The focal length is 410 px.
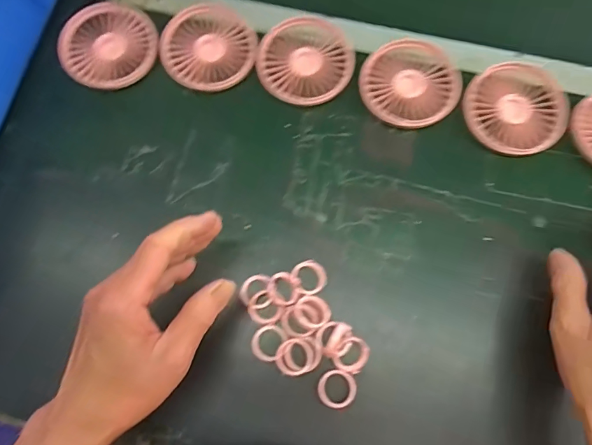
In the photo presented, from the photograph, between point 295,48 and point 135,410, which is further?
point 295,48

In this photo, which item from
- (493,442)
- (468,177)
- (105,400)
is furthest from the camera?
(468,177)

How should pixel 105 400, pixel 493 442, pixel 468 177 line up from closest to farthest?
pixel 105 400, pixel 493 442, pixel 468 177

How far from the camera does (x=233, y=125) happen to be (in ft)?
1.273

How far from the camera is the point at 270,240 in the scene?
0.358 meters

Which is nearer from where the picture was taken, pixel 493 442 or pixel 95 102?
pixel 493 442

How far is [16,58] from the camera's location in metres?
0.379

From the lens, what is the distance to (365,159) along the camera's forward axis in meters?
0.379

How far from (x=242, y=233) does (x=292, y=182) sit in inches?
2.55

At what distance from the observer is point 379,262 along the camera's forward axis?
0.352m

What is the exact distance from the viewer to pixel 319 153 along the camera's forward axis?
1.247ft

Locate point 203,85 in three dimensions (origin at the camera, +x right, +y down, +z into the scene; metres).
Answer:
(-0.090, -0.133, 0.394)

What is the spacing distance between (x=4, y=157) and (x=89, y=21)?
0.157m

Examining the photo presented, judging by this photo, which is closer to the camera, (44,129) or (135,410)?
(135,410)

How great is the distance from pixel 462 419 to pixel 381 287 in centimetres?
12.0

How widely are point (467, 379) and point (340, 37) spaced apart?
32.8cm

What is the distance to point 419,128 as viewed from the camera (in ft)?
1.236

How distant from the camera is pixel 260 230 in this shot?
14.16 inches

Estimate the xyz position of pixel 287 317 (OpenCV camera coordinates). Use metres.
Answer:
(-0.007, 0.078, 0.332)

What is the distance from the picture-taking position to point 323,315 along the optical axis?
12.81 inches

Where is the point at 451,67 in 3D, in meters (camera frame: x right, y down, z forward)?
(0.149, -0.148, 0.388)

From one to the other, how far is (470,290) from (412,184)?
10.4 centimetres

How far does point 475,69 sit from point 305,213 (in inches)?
8.50
